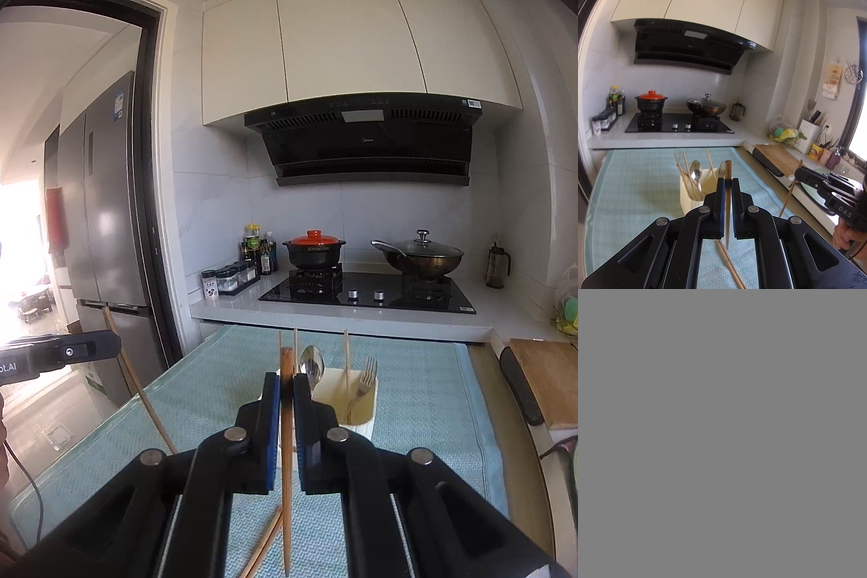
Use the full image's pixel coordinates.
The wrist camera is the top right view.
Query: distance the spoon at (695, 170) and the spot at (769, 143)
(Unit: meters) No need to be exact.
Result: Estimated: 0.72 m.
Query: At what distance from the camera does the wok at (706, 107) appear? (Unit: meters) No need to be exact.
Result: Its depth is about 0.90 m.
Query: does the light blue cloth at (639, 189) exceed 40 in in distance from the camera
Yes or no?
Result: no
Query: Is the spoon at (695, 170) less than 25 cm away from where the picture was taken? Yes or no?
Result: no
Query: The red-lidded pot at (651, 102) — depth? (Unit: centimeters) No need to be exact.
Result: It's 79 cm away.
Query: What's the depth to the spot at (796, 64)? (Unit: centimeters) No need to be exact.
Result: Roughly 90 cm.
